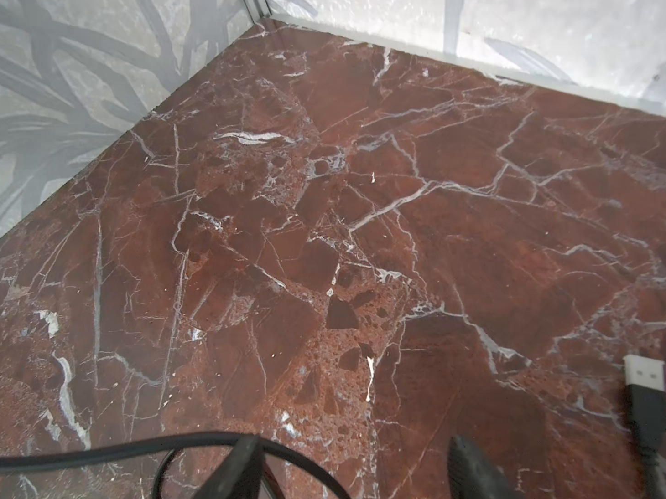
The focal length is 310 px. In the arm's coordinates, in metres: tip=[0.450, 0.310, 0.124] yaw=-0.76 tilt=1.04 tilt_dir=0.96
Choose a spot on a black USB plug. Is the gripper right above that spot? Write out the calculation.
Black USB plug: at (644, 375)
Spot straight below the gripper: (394, 460)
Offset right in the image ≈ 0.139 m
Offset up in the image ≈ 0.034 m
Image right, in the arm's axes = (cos(yaw), sin(yaw)) = (cos(-0.76), sin(-0.76)) = (0.725, -0.689)
Image up, in the arm's axes = (-sin(yaw), cos(yaw)) = (0.689, 0.725)
Move = offset right × image right + offset up × image up = 0.139 × (0.725, -0.689) + 0.034 × (0.689, 0.725) = (0.124, -0.071) m
New position = tip + move = (0.450, 0.310) + (0.124, -0.071) = (0.574, 0.239) m
Distance to move = √(0.124² + (-0.071)²) = 0.143 m
Lined up (within 0.02 m)? 0.143 ≥ 0.02, so no
